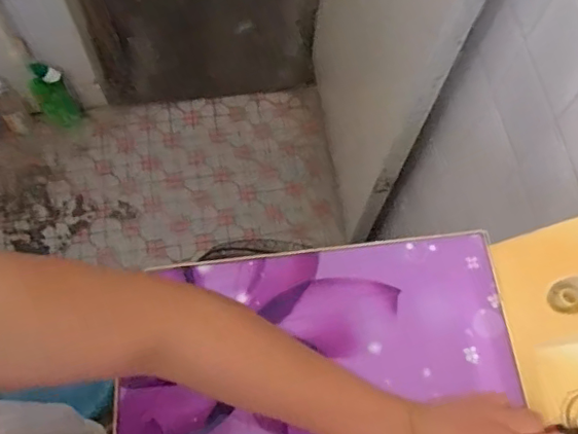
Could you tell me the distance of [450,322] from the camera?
1.776ft

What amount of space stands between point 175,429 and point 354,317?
0.19m

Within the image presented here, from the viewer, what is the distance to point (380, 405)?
1.339 feet

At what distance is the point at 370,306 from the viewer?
551 mm

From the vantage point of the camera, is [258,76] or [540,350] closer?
[540,350]

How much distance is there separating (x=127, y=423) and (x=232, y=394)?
17.8 centimetres

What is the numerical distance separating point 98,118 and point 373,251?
130.4cm

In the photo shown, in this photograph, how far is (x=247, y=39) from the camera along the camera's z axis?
5.813 feet

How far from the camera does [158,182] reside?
1655 millimetres

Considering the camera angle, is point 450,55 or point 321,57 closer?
point 450,55

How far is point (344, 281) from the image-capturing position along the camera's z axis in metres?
0.56

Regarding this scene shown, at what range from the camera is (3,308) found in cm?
30.3

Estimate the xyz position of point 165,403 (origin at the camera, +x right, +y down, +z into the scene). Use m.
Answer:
(-0.112, 0.168, 0.530)

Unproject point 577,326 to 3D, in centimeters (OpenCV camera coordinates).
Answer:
(25.2, 9.6, 51.4)

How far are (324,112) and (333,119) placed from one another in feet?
0.12

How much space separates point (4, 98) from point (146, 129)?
0.38 metres

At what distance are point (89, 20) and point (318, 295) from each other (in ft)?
4.57

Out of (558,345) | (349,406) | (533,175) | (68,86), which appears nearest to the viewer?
(349,406)

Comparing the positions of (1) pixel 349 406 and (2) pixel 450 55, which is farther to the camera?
(2) pixel 450 55

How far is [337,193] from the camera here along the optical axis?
1.58 m

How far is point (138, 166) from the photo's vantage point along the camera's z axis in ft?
5.50

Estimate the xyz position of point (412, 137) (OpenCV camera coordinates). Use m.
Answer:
(0.212, -0.136, 1.004)

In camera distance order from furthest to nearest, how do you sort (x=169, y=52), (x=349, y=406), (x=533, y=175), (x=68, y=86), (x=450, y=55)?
(x=169, y=52) → (x=68, y=86) → (x=450, y=55) → (x=533, y=175) → (x=349, y=406)
